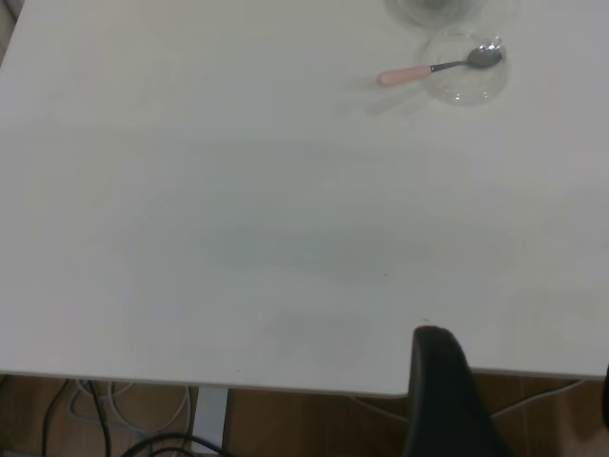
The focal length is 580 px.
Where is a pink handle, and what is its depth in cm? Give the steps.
Pixel: (396, 76)
Opposite edges: (377, 80), (431, 72)
Size in the image = sqrt((431 - 377)^2 + (80 - 72)^2) = 55 px
True size ≈ 5.3 cm
Depth = focal length * true size / size in the image = 580 * 5.3 / 55 = 55.9 cm
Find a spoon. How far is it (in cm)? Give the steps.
Pixel: (485, 56)
Opposite edges: (378, 76), (502, 53)
Size in the image = sqrt((502 - 378)^2 + (76 - 53)^2) = 126 px
True size ≈ 12.5 cm
Depth = focal length * true size / size in the image = 580 * 12.5 / 126 = 57.5 cm
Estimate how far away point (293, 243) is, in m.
0.496
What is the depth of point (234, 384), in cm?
44.9
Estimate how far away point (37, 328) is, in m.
0.466
